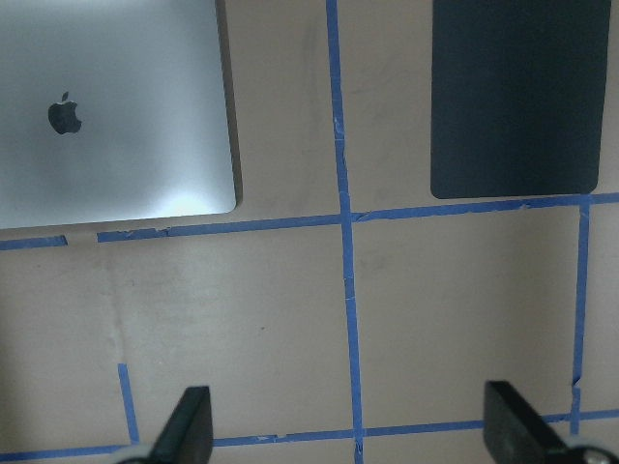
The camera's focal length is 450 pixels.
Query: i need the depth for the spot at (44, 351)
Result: 477mm
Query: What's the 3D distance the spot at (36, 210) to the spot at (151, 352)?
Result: 184mm
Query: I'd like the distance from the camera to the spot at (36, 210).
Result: 440mm
